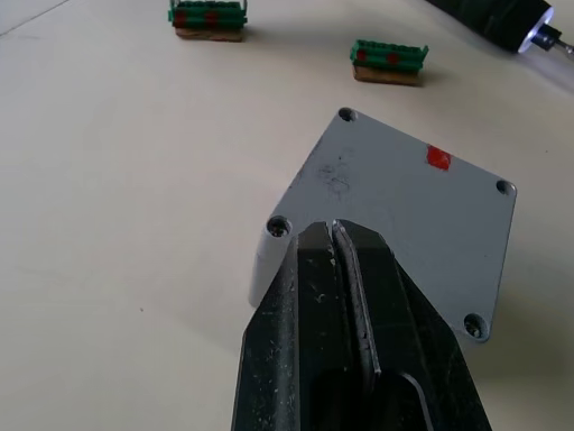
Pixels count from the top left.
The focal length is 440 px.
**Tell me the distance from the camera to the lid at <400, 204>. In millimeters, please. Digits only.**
160

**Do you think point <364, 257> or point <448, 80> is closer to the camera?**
point <364, 257>

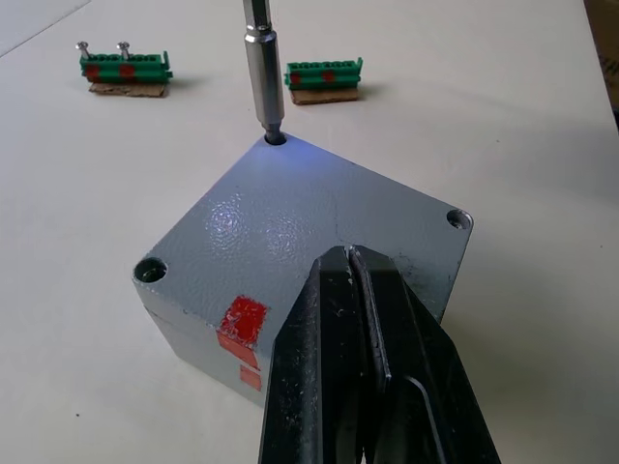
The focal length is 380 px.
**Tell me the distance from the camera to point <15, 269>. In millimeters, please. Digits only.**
156

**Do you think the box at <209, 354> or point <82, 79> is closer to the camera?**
box at <209, 354>

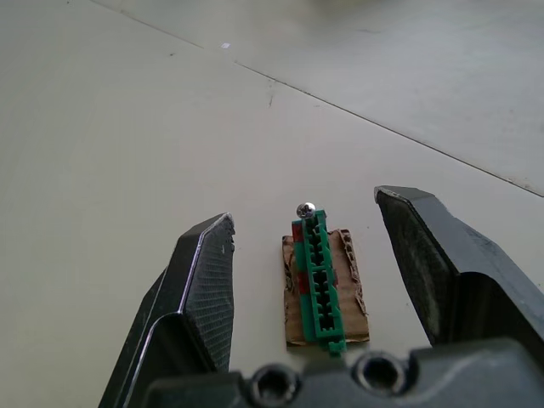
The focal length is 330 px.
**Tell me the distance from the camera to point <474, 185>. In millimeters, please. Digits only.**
150

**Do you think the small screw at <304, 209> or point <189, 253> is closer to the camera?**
point <189, 253>

